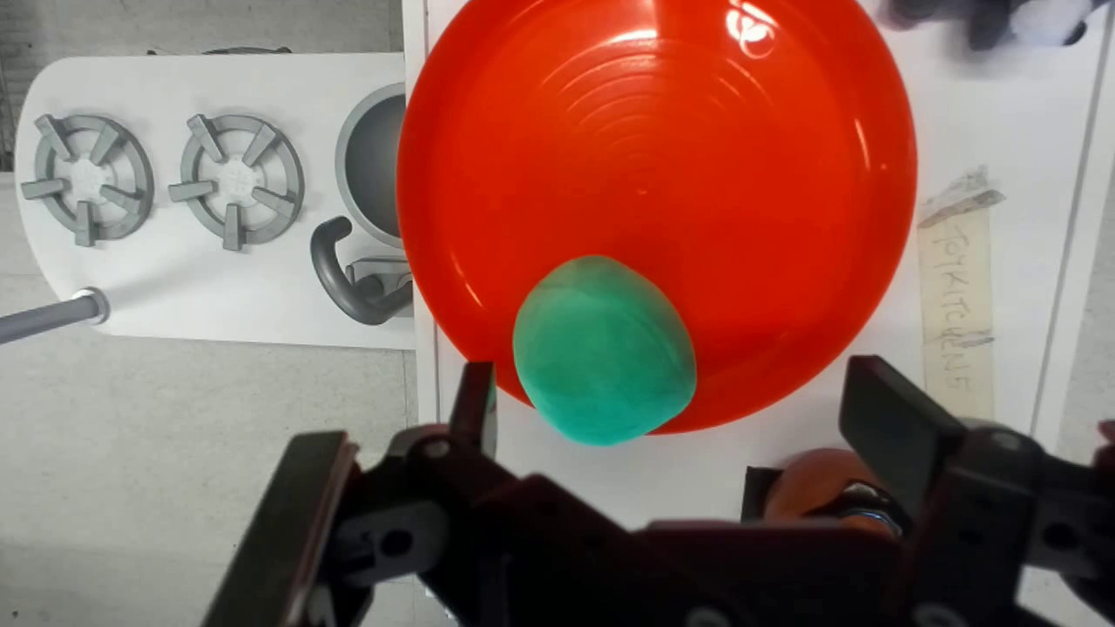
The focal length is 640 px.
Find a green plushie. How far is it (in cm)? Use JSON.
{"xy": [604, 353], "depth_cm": 19.6}
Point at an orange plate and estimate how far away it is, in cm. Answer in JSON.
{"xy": [723, 200], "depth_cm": 24.0}
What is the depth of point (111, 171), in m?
0.661
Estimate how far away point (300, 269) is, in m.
0.669
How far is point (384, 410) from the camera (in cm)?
118.4
